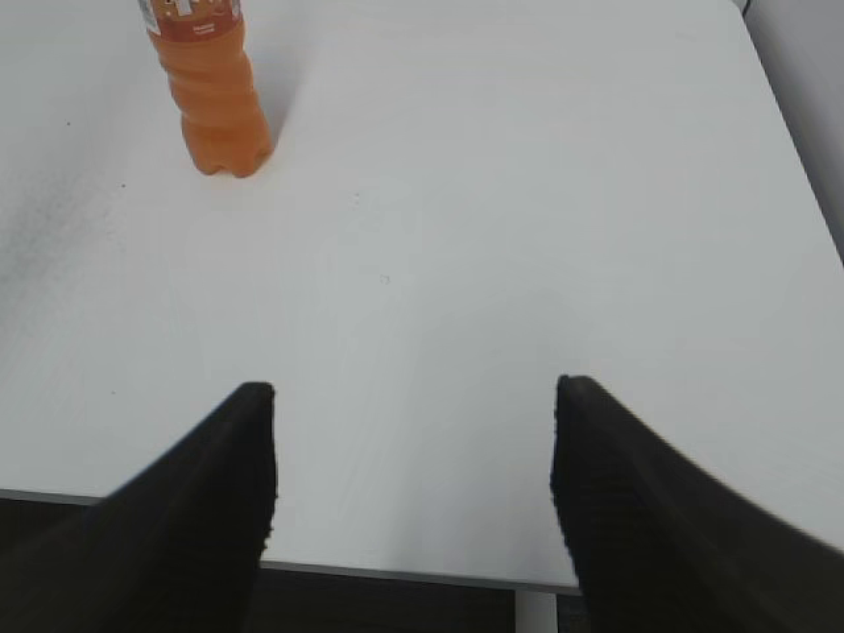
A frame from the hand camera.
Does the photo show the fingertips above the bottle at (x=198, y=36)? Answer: No.
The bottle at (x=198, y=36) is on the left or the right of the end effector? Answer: I'd say left.
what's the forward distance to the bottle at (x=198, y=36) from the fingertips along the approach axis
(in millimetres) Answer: Roughly 331 mm ahead of the tips.
